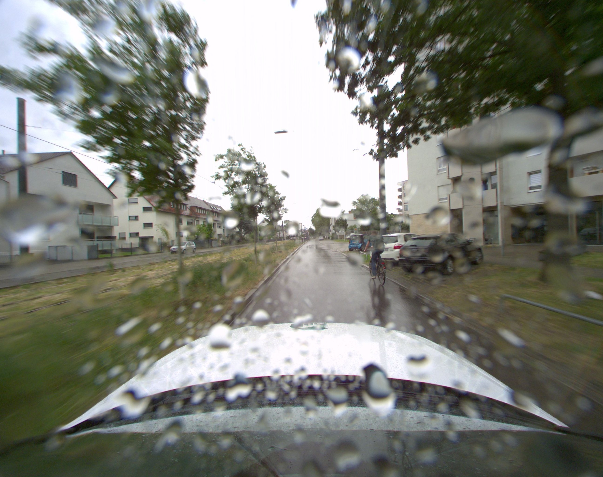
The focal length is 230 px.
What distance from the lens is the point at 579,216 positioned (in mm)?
15021

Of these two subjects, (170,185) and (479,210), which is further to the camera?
(479,210)

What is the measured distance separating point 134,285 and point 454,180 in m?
23.2

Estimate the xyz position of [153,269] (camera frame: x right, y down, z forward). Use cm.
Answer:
(-857, 178, 1270)

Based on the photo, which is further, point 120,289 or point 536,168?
point 536,168

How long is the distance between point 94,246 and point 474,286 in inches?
1103

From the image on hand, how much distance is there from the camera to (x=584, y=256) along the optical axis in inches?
373

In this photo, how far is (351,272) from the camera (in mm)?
9334

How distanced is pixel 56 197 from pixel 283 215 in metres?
23.4

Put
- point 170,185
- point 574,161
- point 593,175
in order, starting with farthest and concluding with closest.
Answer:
point 574,161 → point 593,175 → point 170,185

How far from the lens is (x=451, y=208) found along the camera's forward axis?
1921cm

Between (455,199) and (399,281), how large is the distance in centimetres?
1598

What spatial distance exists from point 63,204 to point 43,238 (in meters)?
3.82

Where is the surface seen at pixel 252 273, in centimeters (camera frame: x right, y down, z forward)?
(-192, 131, 821)

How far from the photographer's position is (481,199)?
18.0m

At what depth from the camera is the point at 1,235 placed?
737 inches

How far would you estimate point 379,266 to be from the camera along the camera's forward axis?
7320 mm

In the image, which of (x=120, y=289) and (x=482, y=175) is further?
(x=482, y=175)

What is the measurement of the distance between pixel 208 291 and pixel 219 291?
0.85 meters

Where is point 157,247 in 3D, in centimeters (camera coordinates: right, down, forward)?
(-2057, 146, 3139)

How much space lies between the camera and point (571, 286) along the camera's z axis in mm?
4394

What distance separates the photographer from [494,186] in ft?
59.6

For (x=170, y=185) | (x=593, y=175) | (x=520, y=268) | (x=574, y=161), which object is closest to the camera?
(x=170, y=185)
